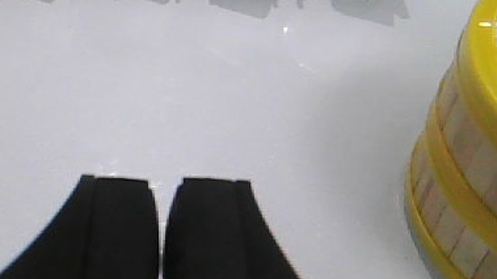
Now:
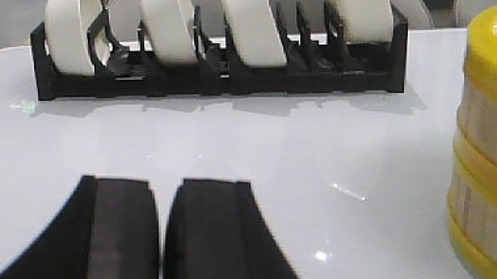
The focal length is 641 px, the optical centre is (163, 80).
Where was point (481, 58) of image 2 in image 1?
[475, 75]
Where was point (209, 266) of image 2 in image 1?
on the gripper
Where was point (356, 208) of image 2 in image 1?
[320, 154]
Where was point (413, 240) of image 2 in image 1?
[370, 199]
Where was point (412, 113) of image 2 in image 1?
[393, 23]
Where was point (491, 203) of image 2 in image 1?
[450, 205]
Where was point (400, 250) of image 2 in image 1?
[355, 212]
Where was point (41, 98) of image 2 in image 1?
out of view
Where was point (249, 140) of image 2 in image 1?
[223, 51]
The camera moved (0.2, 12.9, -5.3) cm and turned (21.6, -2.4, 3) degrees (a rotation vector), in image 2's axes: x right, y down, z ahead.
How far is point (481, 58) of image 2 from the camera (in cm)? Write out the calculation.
Same point in image 1: (475, 75)
Lens distortion: small
Without the rotation = (475, 75) rotated by (-21.6, 2.4, -3) degrees = (538, 311)
Parallax in y = 311 - 58 = 253 px
Pixels from centre = 311 - 80 = 231 px
Depth = (focal length * move down - pixels from centre * move ahead) / parallax = (641 * 12.9 - 231 * (-5.3)) / 253 = (8268.9 - (-1224.3)) / 253 = 9493.2 / 253 = 37.5 cm
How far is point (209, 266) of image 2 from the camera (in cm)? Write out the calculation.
Same point in image 1: it moves with the camera, so can't triangulate
Depth by eye ~ 9.3 cm
